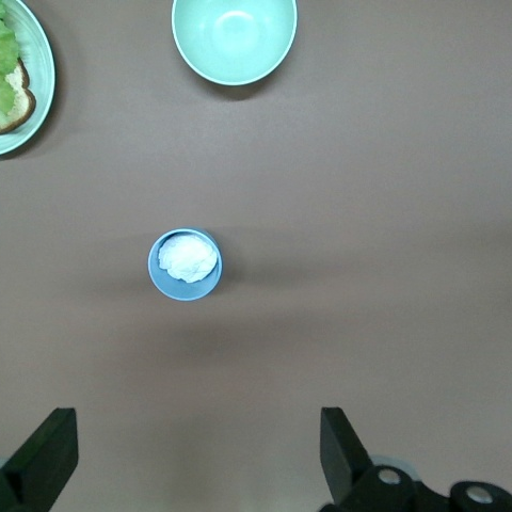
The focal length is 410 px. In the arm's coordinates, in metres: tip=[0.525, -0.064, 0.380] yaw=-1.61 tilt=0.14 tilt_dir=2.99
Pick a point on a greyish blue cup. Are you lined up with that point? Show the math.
Greyish blue cup: pixel (186, 264)
Going straight down, the gripper lands at: (222, 242)
Offset right in the image: about -0.043 m
Offset up in the image: about -0.018 m
Image right, in the arm's axes = (cos(yaw), sin(yaw)) = (cos(-1.61), sin(-1.61)) = (-0.039, -0.999)
Image up, in the arm's axes = (-sin(yaw), cos(yaw)) = (0.999, -0.039)
Move = offset right * image right + offset up * image up = -0.043 * (-0.039, -0.999) + (-0.018) * (0.999, -0.039) = (-0.016, 0.044) m
Goal = tip + move = (0.525, -0.064) + (-0.016, 0.044) = (0.509, -0.020) m
Distance to move = sqrt((-0.016)^2 + 0.044^2) = 0.047 m
Lined up (within 0.02 m)? 0.047 >= 0.02, so no
